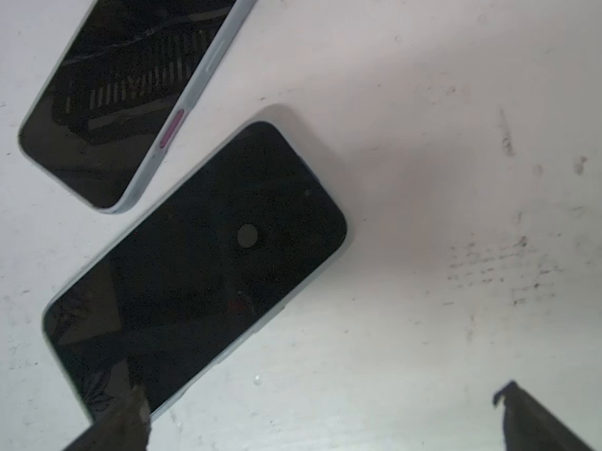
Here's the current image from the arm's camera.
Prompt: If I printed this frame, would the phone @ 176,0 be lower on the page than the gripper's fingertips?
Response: no

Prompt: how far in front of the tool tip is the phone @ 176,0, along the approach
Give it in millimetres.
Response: 146 millimetres

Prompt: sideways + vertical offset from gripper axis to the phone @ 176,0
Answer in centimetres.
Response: left 8.0 centimetres / up 9.4 centimetres

